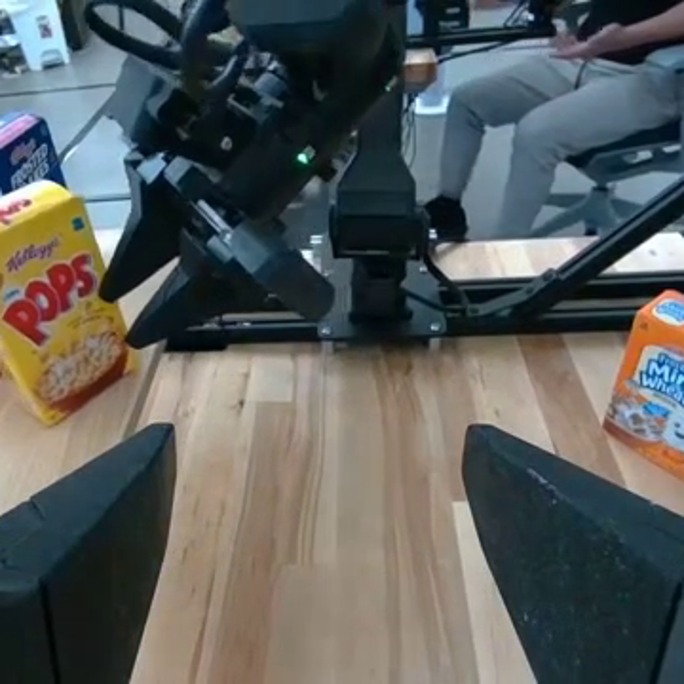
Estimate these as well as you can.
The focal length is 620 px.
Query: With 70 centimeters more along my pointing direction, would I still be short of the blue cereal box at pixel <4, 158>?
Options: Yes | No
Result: No
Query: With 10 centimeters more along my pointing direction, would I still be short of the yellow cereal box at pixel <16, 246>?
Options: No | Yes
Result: Yes
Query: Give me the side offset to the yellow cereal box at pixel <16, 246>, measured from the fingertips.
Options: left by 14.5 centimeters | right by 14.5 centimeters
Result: left by 14.5 centimeters
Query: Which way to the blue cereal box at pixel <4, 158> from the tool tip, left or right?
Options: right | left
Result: left
